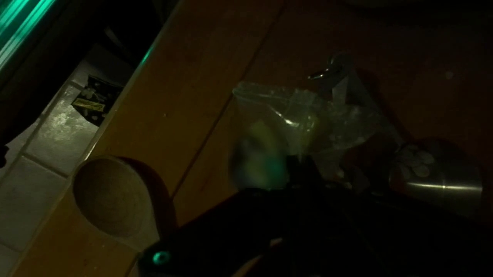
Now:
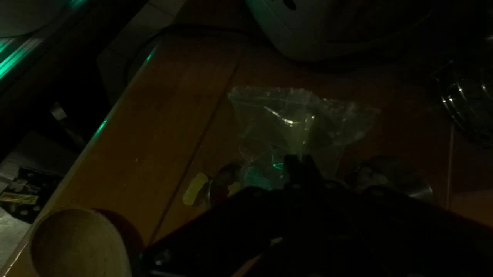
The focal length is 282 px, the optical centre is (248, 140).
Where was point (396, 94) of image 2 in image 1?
[481, 54]
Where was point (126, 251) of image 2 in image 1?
[152, 200]
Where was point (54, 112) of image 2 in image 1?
[107, 32]
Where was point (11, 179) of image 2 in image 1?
[83, 86]
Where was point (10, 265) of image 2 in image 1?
[61, 197]
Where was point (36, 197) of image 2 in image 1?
[103, 105]
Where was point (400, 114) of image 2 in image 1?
[478, 81]
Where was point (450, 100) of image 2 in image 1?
out of view
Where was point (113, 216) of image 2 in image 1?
[142, 166]
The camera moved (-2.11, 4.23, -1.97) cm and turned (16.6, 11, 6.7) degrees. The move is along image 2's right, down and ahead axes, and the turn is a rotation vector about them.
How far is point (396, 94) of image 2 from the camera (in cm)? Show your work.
Same point in image 1: (481, 54)
Lens distortion: small
Corrected for the turn = (481, 54) rotated by (-16.6, -11, -6.7) degrees = (388, 124)
Shift in y = 124 - 94 = 30 px
Pixels from centre = 124 - 140 = -16 px
Depth = (focal length · move down - pixels from centre · move ahead) / shift = (282 · 4.23 - (-16) · (-1.97)) / 30 = (1192.86 - 31.52) / 30 = 1161.34 / 30 = 38.7 cm
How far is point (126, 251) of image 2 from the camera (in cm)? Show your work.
Same point in image 1: (152, 200)
Lens distortion: small
Corrected for the turn = (152, 200) rotated by (-16.6, -11, -6.7) degrees = (84, 323)
Shift in y = 323 - 251 = 72 px
Pixels from centre = 323 - 140 = 183 px
Depth = (focal length · move down - pixels from centre · move ahead) / shift = (282 · 4.23 - 183 · (-1.97)) / 72 = (1192.86 - (-360.51)) / 72 = 1553.37 / 72 = 21.6 cm
